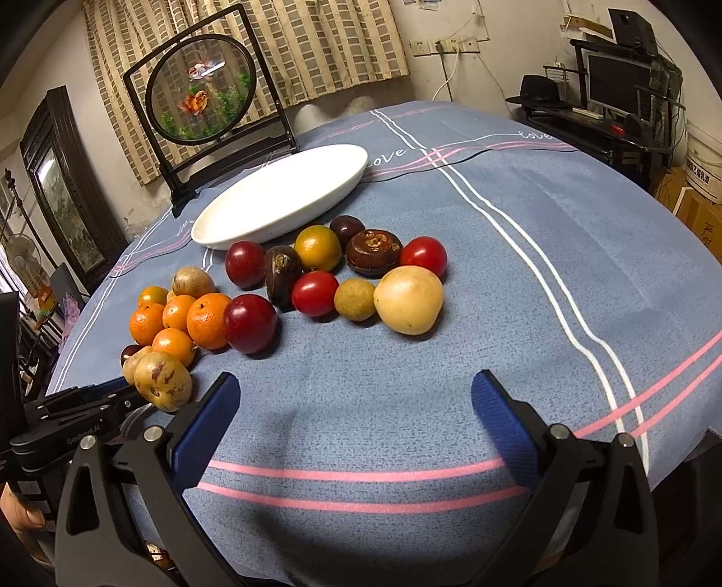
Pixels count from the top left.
To stretch a string straight from the camera to one object, which needs the shorter string, the small tan fruit @ (194, 282) or the pale yellow fruit @ (409, 294)?
Answer:
the pale yellow fruit
Wedging a spacer between the small tan fruit @ (194, 282) and the pale yellow fruit @ (409, 294), should it be placed just right or left of the pale yellow fruit @ (409, 294) in the image?
Answer:
left
Tap the pale yellow fruit @ (409, 294) on its left side, camera view. Does the pale yellow fruit @ (409, 294) end up closer or farther, relative to the small tan fruit @ (194, 282)?
Answer:
farther
